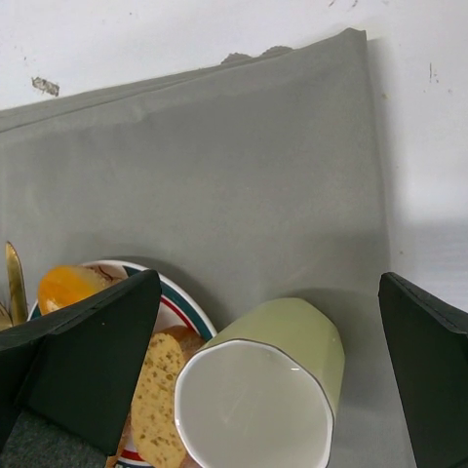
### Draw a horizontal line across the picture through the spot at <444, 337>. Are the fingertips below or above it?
Above.

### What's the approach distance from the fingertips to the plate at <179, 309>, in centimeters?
6.3 cm.

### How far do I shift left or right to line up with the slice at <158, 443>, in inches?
Left: 3.6 in.

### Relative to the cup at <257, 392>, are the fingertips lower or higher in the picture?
Higher.

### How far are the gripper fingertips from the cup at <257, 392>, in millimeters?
77 mm.

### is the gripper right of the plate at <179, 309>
Yes.

